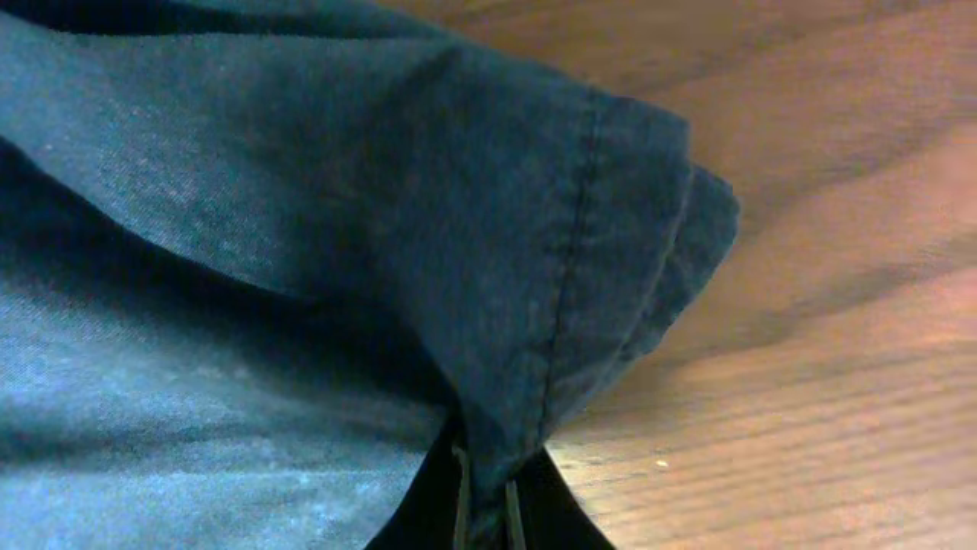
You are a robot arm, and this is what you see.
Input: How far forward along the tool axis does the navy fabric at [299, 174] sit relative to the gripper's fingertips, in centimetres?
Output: The navy fabric at [299, 174] is 0.8cm ahead.
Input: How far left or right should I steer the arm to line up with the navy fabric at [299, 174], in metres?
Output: 0.030m left.
